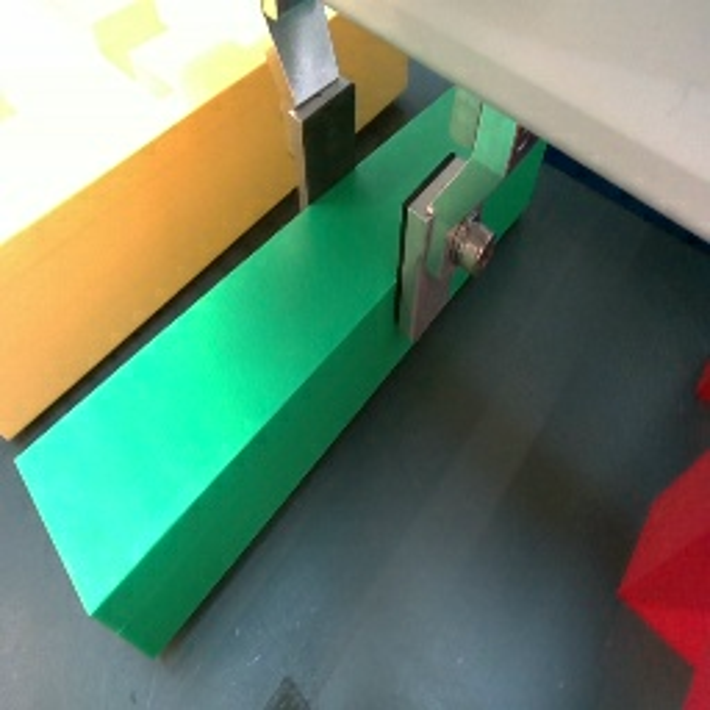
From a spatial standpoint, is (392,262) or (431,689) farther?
(392,262)

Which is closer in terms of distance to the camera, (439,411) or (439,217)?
(439,217)

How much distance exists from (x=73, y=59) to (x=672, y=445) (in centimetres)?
26.3

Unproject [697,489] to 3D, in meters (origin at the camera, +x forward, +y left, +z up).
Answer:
(0.112, -0.092, -0.027)

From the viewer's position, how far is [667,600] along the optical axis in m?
0.11

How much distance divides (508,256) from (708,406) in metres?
0.08

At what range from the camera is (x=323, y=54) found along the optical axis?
142 mm

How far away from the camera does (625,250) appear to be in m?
0.20

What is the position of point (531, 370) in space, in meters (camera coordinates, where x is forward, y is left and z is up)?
(0.165, -0.070, -0.004)

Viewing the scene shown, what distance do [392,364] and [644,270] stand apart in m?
0.12

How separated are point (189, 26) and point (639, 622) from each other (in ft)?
0.75

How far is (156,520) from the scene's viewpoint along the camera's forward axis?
105mm

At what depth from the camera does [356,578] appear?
13.0 cm

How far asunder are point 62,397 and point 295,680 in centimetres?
11.5

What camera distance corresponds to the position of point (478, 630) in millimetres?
123

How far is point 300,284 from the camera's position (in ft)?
0.46

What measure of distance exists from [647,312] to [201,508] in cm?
18.1

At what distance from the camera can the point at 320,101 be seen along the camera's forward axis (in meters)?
0.14

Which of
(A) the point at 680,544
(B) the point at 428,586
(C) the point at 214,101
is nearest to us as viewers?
(A) the point at 680,544

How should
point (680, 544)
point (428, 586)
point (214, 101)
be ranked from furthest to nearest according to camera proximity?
point (214, 101) → point (428, 586) → point (680, 544)

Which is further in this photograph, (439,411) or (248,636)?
(439,411)

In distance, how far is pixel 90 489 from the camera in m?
0.11

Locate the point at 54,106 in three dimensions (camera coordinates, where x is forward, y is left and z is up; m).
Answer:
(0.170, 0.116, 0.074)
